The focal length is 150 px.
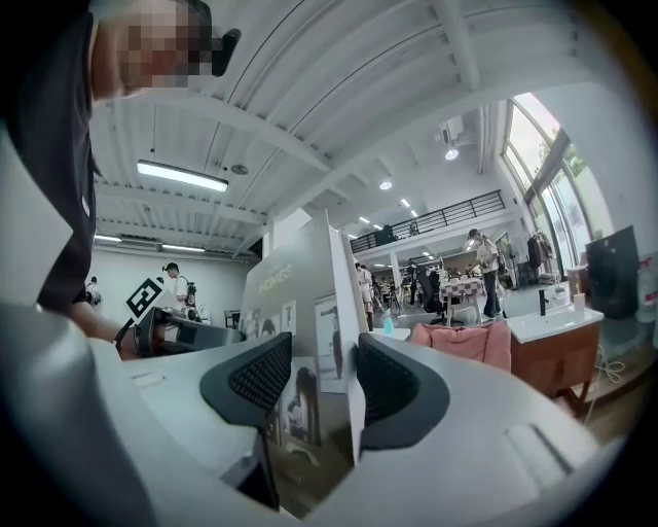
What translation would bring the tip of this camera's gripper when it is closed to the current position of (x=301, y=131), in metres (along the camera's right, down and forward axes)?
(-0.277, -1.425, 1.307)

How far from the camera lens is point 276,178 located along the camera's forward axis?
2106 mm

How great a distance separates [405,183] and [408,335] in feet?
22.707

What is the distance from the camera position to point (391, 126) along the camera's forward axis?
126.3cm

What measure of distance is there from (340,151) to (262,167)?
1.053 metres

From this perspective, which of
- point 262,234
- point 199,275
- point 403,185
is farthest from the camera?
point 403,185

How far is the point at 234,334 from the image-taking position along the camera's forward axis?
0.475 ft

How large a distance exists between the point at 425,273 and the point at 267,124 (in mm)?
3125

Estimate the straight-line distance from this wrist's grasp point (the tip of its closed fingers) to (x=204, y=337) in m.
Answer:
0.129

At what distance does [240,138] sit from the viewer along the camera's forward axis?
1.328m

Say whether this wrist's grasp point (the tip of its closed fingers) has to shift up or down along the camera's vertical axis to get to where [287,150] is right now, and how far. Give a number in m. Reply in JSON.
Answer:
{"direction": "up", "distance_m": 1.197}

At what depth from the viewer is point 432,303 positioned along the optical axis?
214.9 centimetres

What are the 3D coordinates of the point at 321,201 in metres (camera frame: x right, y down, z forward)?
(-0.322, -2.792, 7.560)

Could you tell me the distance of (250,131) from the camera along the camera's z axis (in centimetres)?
113.9

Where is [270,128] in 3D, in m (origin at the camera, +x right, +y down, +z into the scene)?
(-0.568, -1.286, 1.236)

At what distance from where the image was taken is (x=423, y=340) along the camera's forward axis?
0.889 meters

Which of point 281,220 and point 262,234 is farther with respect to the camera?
point 262,234

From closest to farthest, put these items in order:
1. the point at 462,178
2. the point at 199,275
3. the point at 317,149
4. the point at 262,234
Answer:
the point at 317,149, the point at 262,234, the point at 199,275, the point at 462,178

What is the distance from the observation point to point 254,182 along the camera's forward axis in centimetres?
209.1

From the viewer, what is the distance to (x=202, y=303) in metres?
3.790

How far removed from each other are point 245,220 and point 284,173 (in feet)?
4.312

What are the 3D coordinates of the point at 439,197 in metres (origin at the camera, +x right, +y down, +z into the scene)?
(4.583, -2.434, 5.309)

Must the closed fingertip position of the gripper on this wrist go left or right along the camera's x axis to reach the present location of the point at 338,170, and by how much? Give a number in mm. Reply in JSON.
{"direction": "right", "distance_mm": 146}

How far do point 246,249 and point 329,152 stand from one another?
12.034 feet

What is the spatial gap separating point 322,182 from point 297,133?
714 mm

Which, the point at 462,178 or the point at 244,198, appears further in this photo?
the point at 462,178

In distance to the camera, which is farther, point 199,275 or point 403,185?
point 403,185
